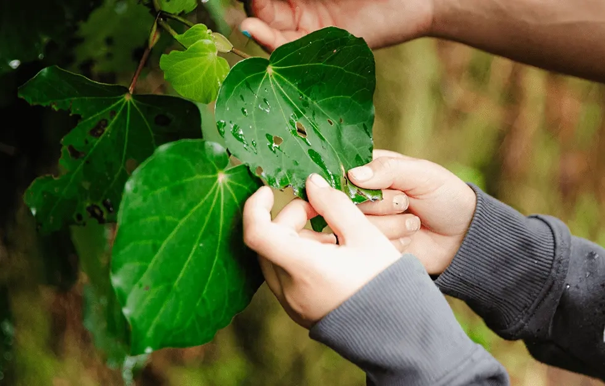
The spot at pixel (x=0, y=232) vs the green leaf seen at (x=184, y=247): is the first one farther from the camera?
Yes.
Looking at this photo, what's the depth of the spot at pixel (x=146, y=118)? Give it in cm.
Somewhere near 46.7 cm.
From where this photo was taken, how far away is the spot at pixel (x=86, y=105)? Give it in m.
I'd say 0.460 m.
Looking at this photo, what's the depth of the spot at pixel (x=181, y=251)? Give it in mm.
Around 407 mm.
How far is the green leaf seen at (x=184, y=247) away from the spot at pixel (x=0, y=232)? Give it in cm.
roughly 27.8 cm
